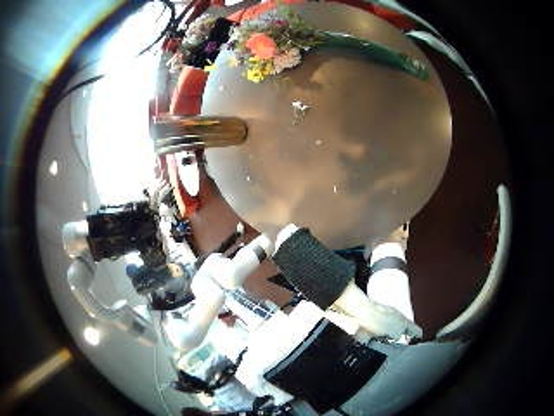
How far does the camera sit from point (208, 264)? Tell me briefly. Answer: About 435 mm from the camera.
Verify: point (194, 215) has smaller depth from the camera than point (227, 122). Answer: no
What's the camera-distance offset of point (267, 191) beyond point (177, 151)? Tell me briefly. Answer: The gap is 161 mm.
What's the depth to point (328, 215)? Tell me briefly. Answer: The camera is 336 mm from point (328, 215).
